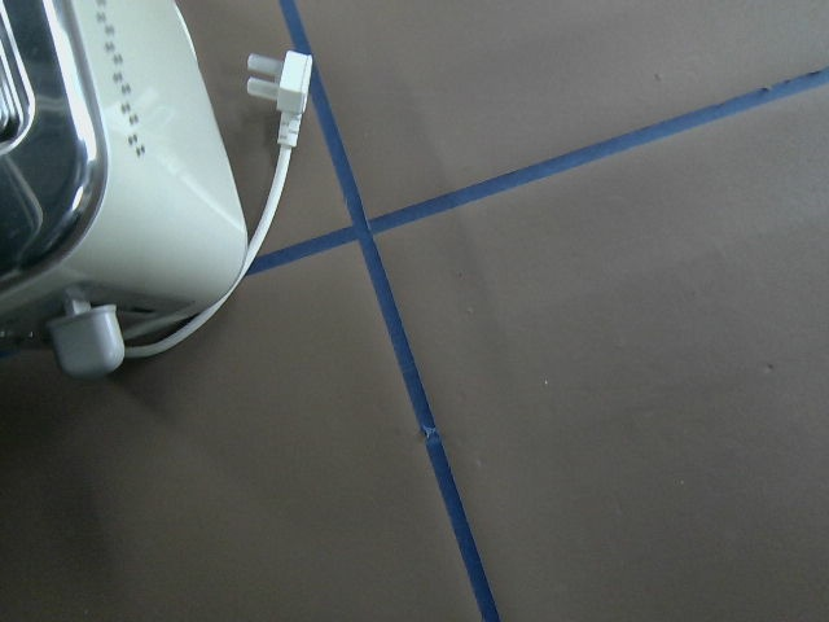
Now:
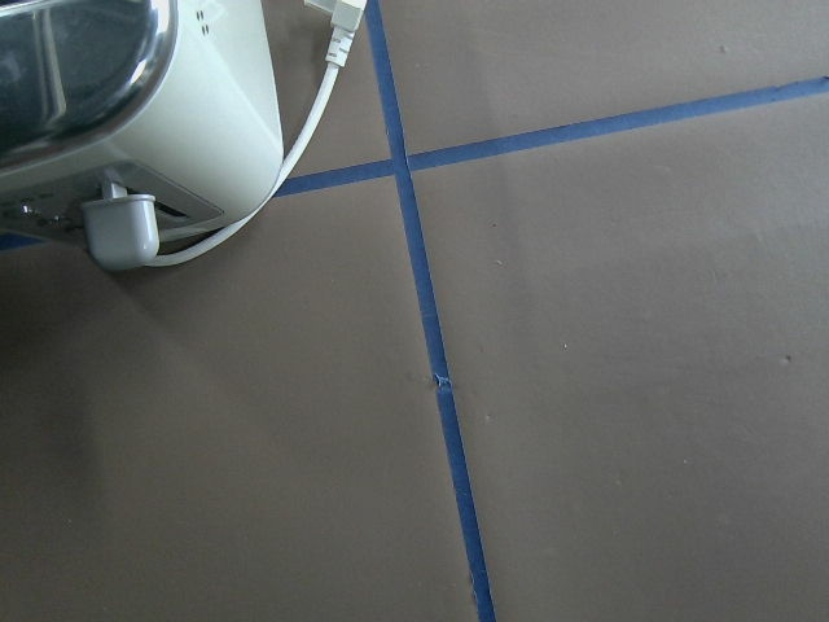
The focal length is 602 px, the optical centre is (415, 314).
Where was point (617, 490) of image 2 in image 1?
[617, 521]
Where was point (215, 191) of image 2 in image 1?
[180, 285]
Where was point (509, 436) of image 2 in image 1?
[503, 479]
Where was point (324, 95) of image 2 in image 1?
[281, 175]
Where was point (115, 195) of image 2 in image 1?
[77, 310]
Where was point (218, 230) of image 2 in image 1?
[195, 315]
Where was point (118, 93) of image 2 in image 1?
[63, 221]
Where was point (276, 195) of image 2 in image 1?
[247, 273]
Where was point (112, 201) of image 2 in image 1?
[74, 317]
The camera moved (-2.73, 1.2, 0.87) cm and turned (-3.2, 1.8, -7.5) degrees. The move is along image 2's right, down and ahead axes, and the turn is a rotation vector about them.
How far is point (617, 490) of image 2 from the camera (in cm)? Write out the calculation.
Same point in image 1: (617, 521)
Lens distortion: small
With the camera's turn undone = (617, 521) rotated by (3.2, -1.8, 7.5) degrees = (567, 505)
Shift in x = 567 − 617 = -50 px
Pixels from centre = 567 − 415 = 152 px
Depth = (focal length × move right − pixels from centre × move ahead) ÷ shift = (602 × (-2.73) − 152 × 0.87) ÷ (-50) = (-1643.46 − 132.24) ÷ (-50) = -1775.7 ÷ (-50) = 35.5 cm
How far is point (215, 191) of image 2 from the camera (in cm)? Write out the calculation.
Same point in image 1: (180, 285)
Lens distortion: small
With the camera's turn undone = (180, 285) rotated by (3.2, -1.8, 7.5) degrees = (165, 218)
Shift in x = 165 − 215 = -50 px
Pixels from centre = 165 − 415 = -250 px
Depth = (focal length × move right − pixels from centre × move ahead) ÷ shift = (602 × (-2.73) − (-250) × 0.87) ÷ (-50) = (-1643.46 − (-217.5)) ÷ (-50) = -1425.96 ÷ (-50) = 28.5 cm
